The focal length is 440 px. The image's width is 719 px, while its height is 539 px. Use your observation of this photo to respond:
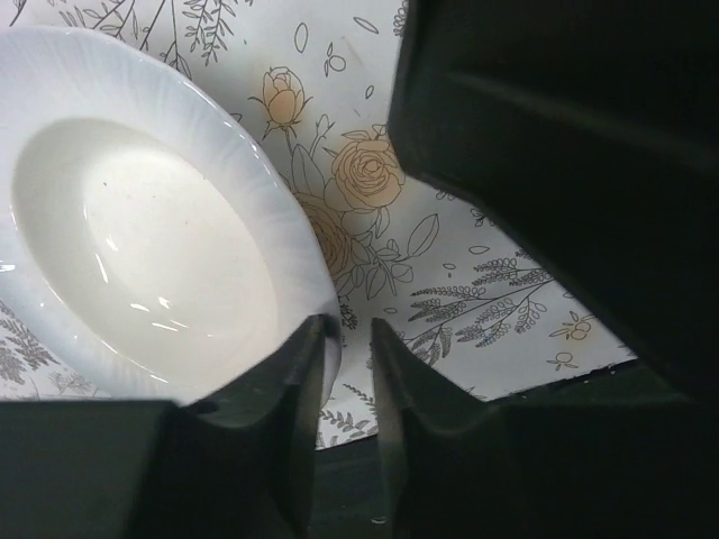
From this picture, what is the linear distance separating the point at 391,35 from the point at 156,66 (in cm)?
6.8

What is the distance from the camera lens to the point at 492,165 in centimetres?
6.6

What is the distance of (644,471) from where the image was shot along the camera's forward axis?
3.1 centimetres

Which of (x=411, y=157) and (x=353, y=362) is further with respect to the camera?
(x=353, y=362)

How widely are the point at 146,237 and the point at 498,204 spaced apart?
0.174 meters

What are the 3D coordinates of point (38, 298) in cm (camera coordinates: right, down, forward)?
(-14.9, 1.2, 20.8)

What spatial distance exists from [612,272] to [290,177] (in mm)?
134

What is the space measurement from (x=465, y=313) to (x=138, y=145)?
0.143m

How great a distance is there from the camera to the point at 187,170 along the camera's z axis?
0.173m

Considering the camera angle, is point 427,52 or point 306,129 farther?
point 306,129

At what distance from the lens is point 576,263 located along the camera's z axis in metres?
0.055

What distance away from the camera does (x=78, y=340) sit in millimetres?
217

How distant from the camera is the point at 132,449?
32 millimetres

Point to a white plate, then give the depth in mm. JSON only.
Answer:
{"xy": [147, 248], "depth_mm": 203}

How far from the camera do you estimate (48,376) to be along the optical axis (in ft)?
1.085

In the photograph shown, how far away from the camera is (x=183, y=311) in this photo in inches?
8.47

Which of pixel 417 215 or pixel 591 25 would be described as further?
pixel 417 215

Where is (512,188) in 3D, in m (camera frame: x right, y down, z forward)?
(0.024, -0.013, 0.064)
